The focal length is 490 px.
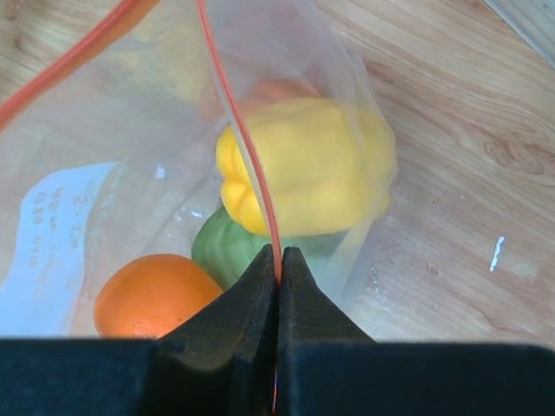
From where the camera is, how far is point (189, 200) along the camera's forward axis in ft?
1.176

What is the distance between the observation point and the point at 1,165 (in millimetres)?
374

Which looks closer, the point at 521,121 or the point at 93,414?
the point at 93,414

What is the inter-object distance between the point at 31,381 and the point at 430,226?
0.338 m

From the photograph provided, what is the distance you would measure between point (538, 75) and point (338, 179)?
190 mm

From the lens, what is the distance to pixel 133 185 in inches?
14.44

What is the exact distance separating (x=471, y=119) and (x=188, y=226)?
0.219 metres

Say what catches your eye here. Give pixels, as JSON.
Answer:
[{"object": "orange-red zipper", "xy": [94, 34]}]

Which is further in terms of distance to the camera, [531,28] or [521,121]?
[521,121]

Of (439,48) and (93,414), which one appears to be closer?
(93,414)

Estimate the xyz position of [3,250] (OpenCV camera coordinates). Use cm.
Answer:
(-20.9, 3.2, 38.0)

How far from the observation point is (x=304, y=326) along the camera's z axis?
0.085 meters

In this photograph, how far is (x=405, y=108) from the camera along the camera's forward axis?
0.343m

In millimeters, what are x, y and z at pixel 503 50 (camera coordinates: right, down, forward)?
(161, -112, 334)

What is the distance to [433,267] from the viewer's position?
0.347m

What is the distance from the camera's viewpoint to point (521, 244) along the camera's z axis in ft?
1.117

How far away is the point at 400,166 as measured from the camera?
346mm

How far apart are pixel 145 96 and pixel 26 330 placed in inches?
7.94
